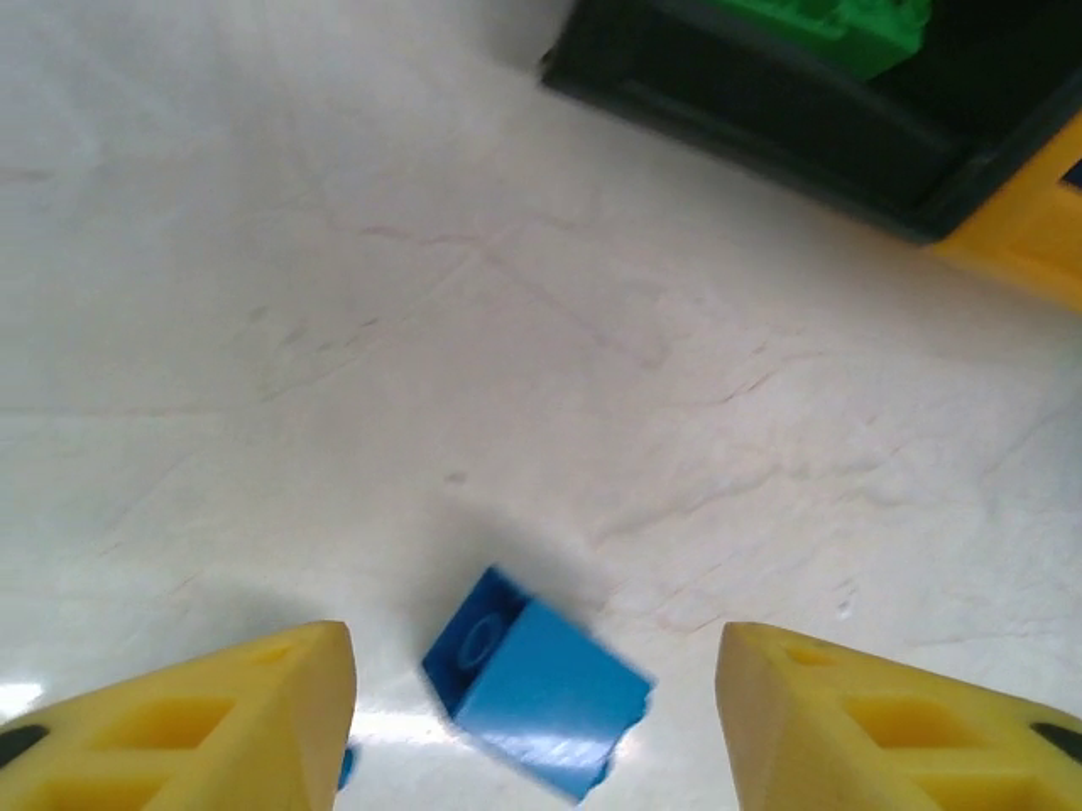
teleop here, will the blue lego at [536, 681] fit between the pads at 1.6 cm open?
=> nope
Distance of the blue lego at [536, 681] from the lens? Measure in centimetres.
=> ~14.2 cm
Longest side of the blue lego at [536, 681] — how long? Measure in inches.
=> ~1.9 in
